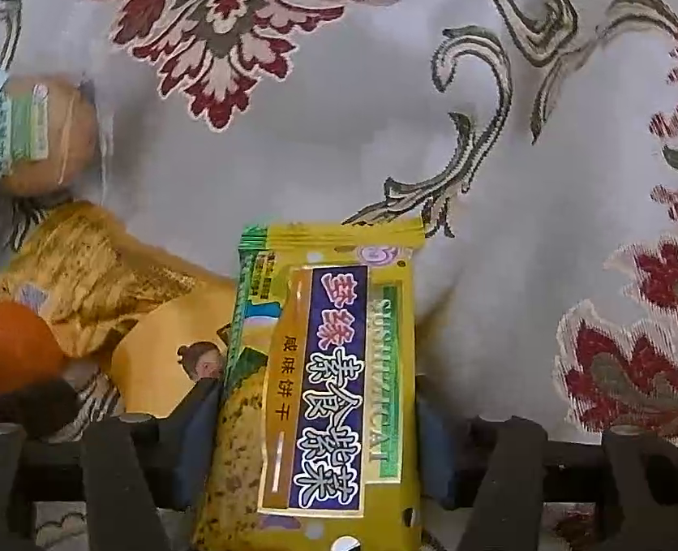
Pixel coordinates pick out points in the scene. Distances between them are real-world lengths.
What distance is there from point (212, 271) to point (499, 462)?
0.137 meters

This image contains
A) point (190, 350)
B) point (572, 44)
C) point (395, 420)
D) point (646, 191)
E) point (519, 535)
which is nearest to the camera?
point (519, 535)

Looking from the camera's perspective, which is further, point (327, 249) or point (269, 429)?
point (327, 249)

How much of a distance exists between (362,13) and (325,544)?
17.2cm

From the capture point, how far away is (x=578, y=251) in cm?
14.5

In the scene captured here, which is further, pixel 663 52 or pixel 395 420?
pixel 663 52

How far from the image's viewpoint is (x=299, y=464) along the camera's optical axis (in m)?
0.120

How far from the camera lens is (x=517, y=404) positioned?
13.3 cm

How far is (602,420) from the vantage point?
5.11 inches

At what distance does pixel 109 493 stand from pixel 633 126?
15.4 cm

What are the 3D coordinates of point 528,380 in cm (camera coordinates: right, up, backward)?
(4.4, -2.4, -13.4)

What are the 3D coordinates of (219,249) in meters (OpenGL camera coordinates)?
(-0.040, 0.009, -0.202)

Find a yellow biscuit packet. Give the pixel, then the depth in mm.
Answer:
(321, 387), 131 mm

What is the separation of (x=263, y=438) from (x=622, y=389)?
0.084m

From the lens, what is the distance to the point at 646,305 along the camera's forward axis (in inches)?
5.38

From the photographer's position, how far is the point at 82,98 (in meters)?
0.209

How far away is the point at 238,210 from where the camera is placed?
0.673 feet

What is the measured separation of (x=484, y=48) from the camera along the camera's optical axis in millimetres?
194
